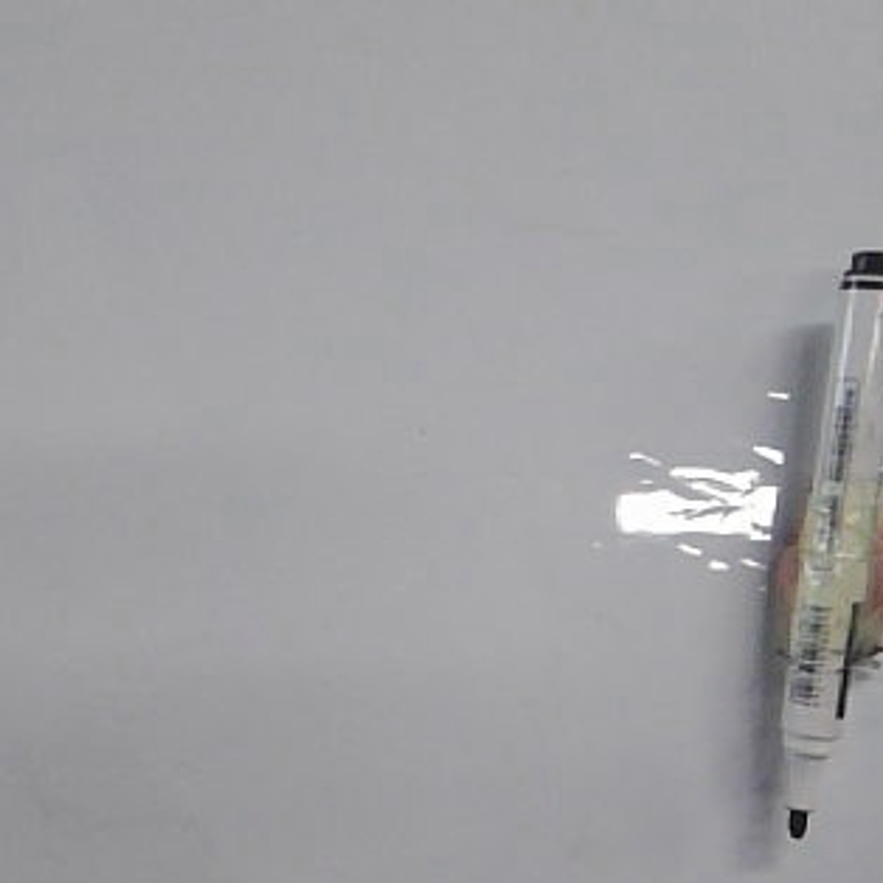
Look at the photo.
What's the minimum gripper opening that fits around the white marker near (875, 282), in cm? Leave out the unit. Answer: 1.7
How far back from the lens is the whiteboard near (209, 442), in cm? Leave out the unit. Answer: 33.9
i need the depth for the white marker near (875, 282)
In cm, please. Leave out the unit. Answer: 31.0
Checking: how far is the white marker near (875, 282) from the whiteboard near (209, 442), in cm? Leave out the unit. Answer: 16.1
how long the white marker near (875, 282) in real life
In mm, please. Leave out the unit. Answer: 137
